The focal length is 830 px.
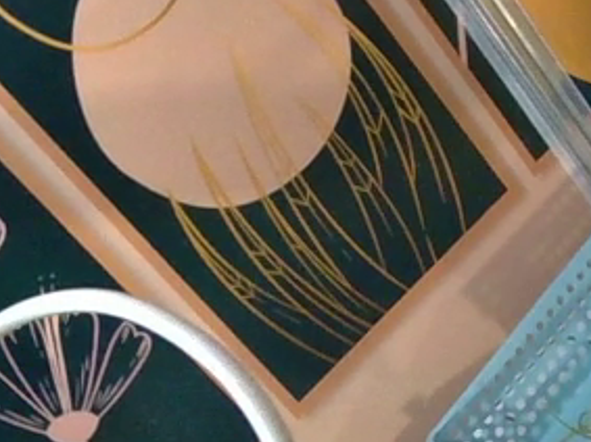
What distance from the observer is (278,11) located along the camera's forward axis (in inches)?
30.35

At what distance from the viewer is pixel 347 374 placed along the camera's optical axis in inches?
31.37

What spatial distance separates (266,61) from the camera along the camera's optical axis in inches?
30.25

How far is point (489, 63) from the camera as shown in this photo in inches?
33.09

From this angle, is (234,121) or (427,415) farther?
(427,415)

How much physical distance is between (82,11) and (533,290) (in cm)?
52.0

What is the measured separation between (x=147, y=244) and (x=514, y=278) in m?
0.383

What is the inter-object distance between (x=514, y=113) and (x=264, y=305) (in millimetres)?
329

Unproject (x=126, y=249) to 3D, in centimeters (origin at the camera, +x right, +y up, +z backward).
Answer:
(-14.7, -2.5, -73.0)

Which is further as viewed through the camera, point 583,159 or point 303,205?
point 583,159

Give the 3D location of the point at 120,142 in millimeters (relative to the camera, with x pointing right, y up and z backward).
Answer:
(-151, 67, -726)

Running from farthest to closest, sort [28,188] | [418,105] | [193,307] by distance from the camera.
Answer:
[418,105], [193,307], [28,188]

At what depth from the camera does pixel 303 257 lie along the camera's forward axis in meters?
0.783

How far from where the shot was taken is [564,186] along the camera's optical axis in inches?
34.38

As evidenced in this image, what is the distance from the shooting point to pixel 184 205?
0.746 metres

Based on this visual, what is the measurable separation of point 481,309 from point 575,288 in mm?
165

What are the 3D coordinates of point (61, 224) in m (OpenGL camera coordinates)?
(-0.198, -0.003, -0.711)

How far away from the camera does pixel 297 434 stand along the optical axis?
2.561 feet

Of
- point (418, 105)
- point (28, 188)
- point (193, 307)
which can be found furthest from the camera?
point (418, 105)

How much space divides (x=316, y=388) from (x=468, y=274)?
19.8 centimetres

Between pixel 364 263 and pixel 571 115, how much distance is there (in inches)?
10.48

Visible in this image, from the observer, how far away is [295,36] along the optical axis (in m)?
0.777
